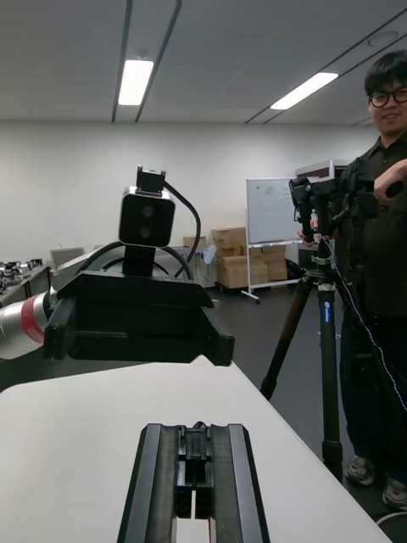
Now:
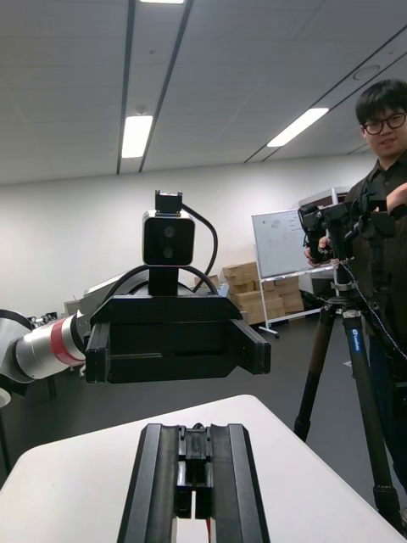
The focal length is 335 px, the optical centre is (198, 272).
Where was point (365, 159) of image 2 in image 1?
[369, 133]
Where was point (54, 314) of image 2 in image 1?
[39, 261]
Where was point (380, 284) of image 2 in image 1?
[355, 262]
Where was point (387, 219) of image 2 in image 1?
[371, 200]
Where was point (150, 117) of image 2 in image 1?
[151, 63]
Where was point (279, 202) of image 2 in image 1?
[276, 168]
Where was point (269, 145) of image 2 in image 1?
[272, 107]
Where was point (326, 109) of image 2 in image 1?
[336, 74]
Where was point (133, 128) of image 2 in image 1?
[132, 74]
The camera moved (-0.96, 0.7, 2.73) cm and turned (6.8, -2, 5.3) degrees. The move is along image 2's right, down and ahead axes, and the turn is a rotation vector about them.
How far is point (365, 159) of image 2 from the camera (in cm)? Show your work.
In image 1: (369, 133)
Lens distortion: small
Corrected for the turn = (369, 133) rotated by (-6.8, 2, -5.3) degrees = (365, 161)
Parallax in y = 161 - 159 = 2 px, too small to triangulate
Estimated depth: about 611.7 cm
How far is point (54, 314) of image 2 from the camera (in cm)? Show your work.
In image 1: (39, 261)
Lens distortion: small
Corrected for the turn = (39, 261) rotated by (-6.8, 2, -5.3) degrees = (54, 315)
Parallax in y = 315 - 314 = 1 px, too small to triangulate
Estimated depth: about 464.9 cm
